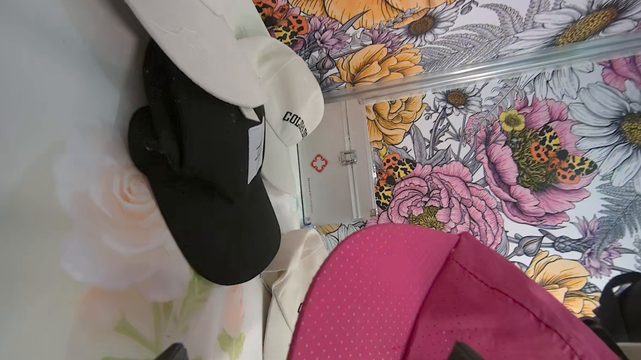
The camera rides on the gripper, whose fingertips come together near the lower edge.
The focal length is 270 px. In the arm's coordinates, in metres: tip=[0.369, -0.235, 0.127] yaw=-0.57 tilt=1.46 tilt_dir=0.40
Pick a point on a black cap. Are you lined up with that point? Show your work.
Black cap: at (197, 147)
Where the gripper would land if it went straight down: (41, 359)
Offset right in the picture ≈ 0.017 m
Offset up in the picture ≈ 0.119 m
Picture right, in the arm's axes = (cos(yaw), sin(yaw)) = (cos(-0.57), sin(-0.57)) = (0.842, -0.540)
Picture up, in the arm's axes = (-sin(yaw), cos(yaw)) = (0.540, 0.842)
Move = offset right · picture right + offset up · picture up = 0.017 · (0.842, -0.540) + 0.119 · (0.540, 0.842) = (0.079, 0.091) m
Goal = tip + move = (0.369, -0.235) + (0.079, 0.091) = (0.448, -0.144) m
Length of the move = √(0.079² + 0.091²) = 0.121 m
Lined up (within 0.02 m)? 0.121 ≥ 0.02, so no
